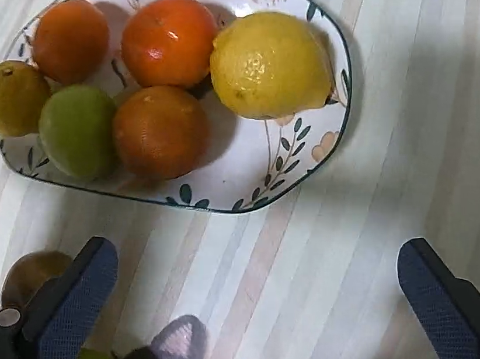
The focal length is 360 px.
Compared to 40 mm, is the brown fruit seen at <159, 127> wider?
yes
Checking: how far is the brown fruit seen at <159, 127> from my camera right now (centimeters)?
18.7 cm
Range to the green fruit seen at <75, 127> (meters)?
0.194 m
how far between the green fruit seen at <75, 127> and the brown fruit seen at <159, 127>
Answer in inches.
2.2 in
